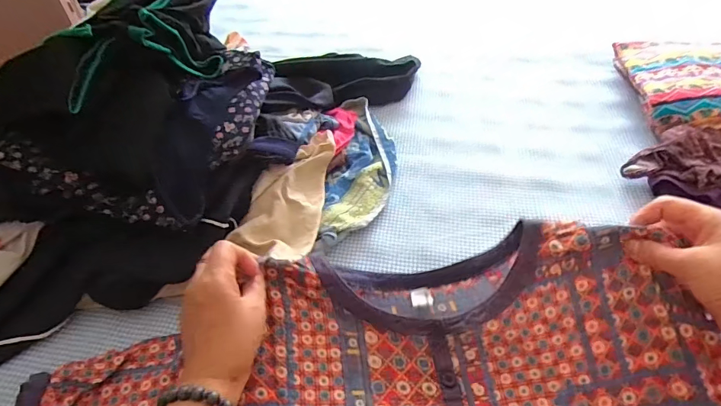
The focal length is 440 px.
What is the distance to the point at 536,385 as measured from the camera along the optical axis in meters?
0.389

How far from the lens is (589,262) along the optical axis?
39.7 cm

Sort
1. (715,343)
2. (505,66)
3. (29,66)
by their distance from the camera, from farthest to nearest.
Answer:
1. (505,66)
2. (29,66)
3. (715,343)

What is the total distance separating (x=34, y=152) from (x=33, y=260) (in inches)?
4.66

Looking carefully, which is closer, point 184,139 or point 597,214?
point 184,139

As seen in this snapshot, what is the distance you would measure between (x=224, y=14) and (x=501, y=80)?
2.234 ft

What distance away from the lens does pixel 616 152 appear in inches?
24.12

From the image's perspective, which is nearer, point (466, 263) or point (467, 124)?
point (466, 263)

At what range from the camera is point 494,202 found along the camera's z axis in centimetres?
55.5

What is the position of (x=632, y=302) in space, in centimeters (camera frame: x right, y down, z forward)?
(23.8, 8.7, 38.1)

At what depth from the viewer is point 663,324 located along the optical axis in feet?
1.205

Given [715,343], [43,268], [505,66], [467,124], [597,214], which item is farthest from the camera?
[505,66]

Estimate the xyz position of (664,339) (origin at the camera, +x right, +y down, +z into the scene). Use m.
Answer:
(0.255, 0.114, 0.364)

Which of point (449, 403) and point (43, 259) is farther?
point (43, 259)

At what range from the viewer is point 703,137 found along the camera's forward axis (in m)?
0.568

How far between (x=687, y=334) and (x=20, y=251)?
0.626 metres

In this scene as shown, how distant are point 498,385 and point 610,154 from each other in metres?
0.392

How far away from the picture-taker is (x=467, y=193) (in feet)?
1.860

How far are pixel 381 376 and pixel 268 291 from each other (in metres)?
0.132

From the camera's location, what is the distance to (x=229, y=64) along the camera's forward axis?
0.529 meters

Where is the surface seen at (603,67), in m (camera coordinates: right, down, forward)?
(0.440, -0.245, 0.789)

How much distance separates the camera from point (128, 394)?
40.1cm

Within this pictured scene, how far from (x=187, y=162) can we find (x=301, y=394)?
257 millimetres
